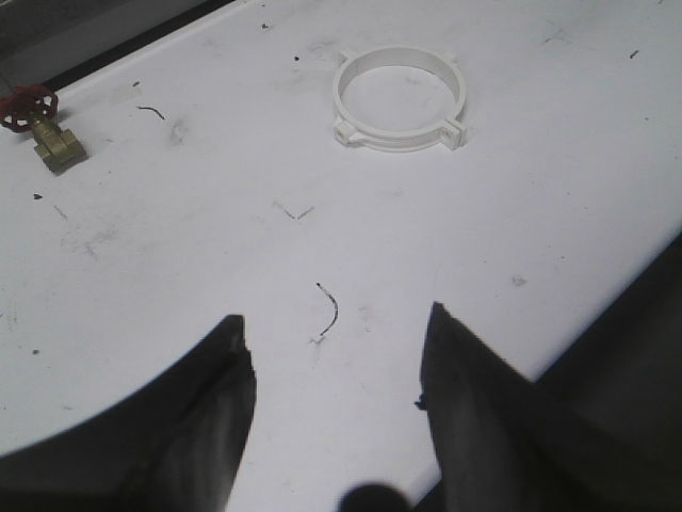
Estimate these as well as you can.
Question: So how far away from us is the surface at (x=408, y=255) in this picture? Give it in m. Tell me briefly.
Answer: Roughly 0.405 m from the viewpoint.

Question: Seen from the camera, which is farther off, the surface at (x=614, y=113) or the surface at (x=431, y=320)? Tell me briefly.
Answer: The surface at (x=614, y=113), by depth.

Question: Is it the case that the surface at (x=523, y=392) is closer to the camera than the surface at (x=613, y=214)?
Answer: yes

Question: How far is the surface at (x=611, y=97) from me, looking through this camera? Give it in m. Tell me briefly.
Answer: I'd estimate 0.486 m.

